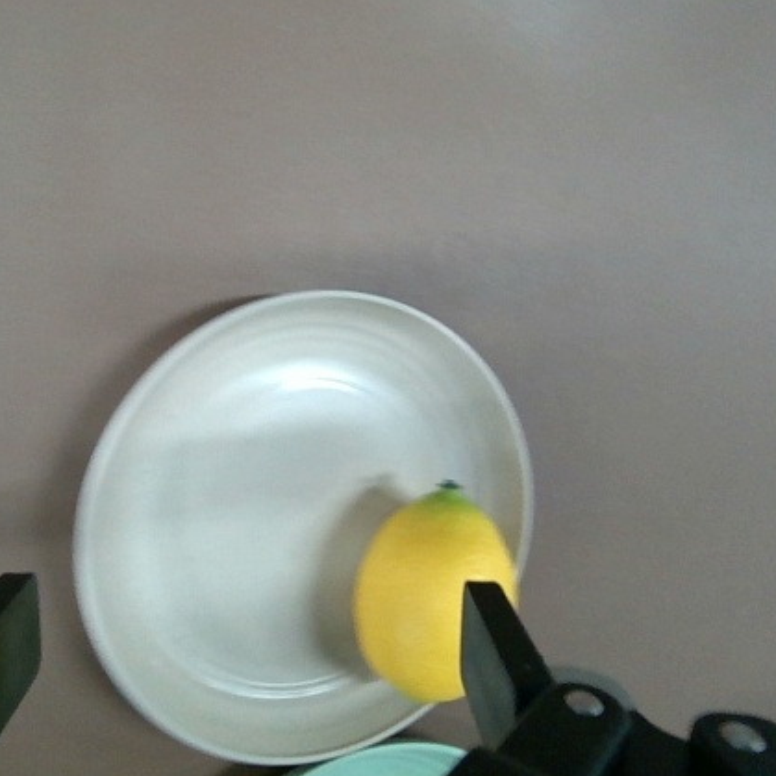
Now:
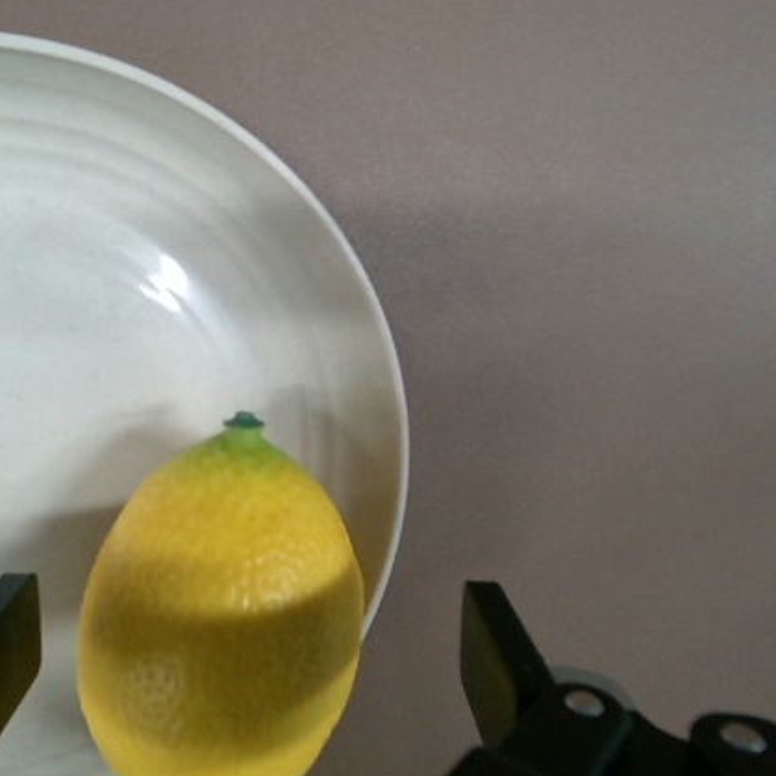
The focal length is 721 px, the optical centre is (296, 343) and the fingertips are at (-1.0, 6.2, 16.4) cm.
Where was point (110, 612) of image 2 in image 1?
[377, 592]
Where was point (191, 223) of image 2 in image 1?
[407, 372]
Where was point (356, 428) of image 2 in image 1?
[497, 484]
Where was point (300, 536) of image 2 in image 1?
[487, 547]
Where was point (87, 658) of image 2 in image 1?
[364, 618]
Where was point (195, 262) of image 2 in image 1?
[406, 392]
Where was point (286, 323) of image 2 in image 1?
[457, 426]
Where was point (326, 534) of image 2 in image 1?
[498, 544]
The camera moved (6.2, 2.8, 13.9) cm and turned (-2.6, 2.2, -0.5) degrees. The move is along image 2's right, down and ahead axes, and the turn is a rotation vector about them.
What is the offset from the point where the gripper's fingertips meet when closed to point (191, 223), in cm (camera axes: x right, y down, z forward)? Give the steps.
Match in image 1: (407, 372)
Lens distortion: small
Corrected for the turn = (407, 372) rotated by (2.6, -2.2, 0.5) degrees = (379, 340)
Parallax in x = 379 − 191 = 188 px
Pixels from centre = 379 − 296 = 83 px
Depth = (focal length × move right − pixels from centre × move ahead) ÷ parallax = (721 × 6.2 − 83 × 13.9) ÷ 188 = (4470.2 − 1153.7) ÷ 188 = 3316.5 ÷ 188 = 17.6 cm
Right of the camera = (x − centre x) × depth ÷ focal length = (191 − 296) × 17.6 ÷ 721 = -2.6 cm
Down from the camera = (y − centre y) × depth ÷ focal length = (223 − 343) × 17.6 ÷ 721 = -2.9 cm
Offset = (right, down, depth) − fingertips = (-2.6, -2.9, 17.6) − (-1.0, 6.2, 16.4) = (-1.6, -9.1, 1.2) cm
Would closing now pinch that exact spot? no
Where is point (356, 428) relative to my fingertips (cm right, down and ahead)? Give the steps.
Match in image 1: (497, 484)
Lens distortion: small
Corrected for the turn = (497, 484) rotated by (2.6, -2.2, 0.5) degrees = (465, 451)
Parallax in x = 465 − 356 = 109 px
Pixels from centre = 465 − 296 = 169 px
Depth = (focal length × move right − pixels from centre × move ahead) ÷ parallax = (721 × 6.2 − 169 × 13.9) ÷ 109 = (4470.2 − 2349.1) ÷ 109 = 2121.1 ÷ 109 = 19.5 cm
Right of the camera = (x − centre x) × depth ÷ focal length = (356 − 296) × 19.5 ÷ 721 = 1.6 cm
Down from the camera = (y − centre y) × depth ÷ focal length = (428 − 343) × 19.5 ÷ 721 = 2.3 cm
Offset = (right, down, depth) − fingertips = (1.6, 2.3, 19.5) − (-1.0, 6.2, 16.4) = (2.6, -3.9, 3.1) cm
Would closing now pinch that exact spot? no
